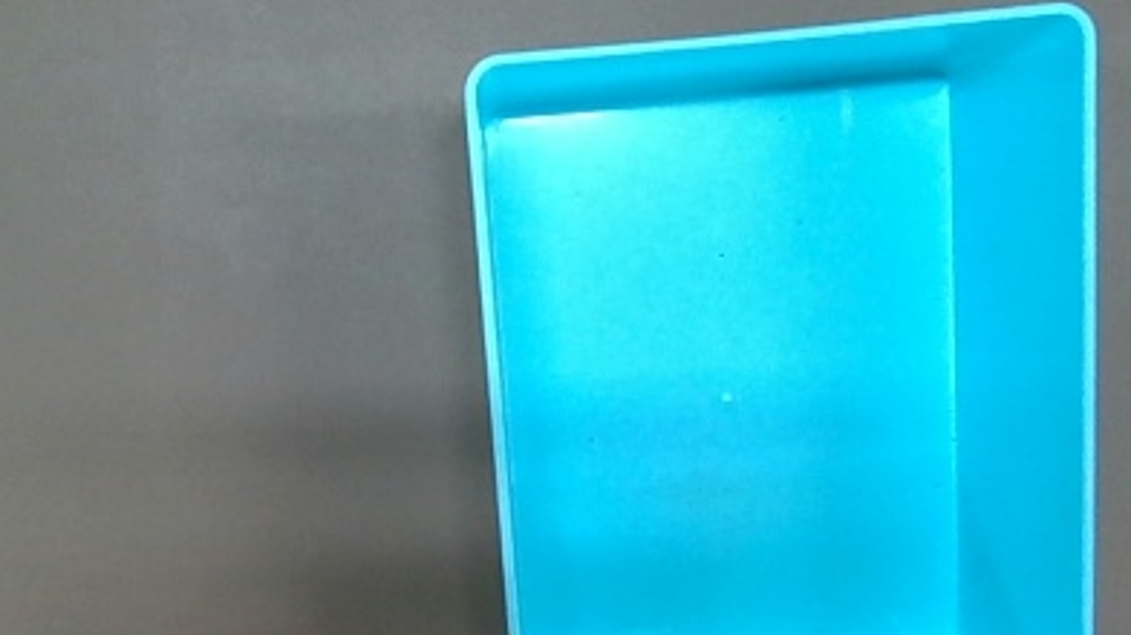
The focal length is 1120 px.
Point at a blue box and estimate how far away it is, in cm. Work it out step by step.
Location: (791, 258)
Edges: (495, 440), (1091, 393)
Size in the image = √((1091 - 495)² + (440 - 393)²) = 598 px
Actual size ≈ 25.6 cm
Depth = focal length · actual size / size in the image = 1120 · 25.6 / 598 = 47.9 cm
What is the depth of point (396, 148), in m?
0.527
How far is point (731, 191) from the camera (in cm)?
52.7
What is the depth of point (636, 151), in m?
0.525
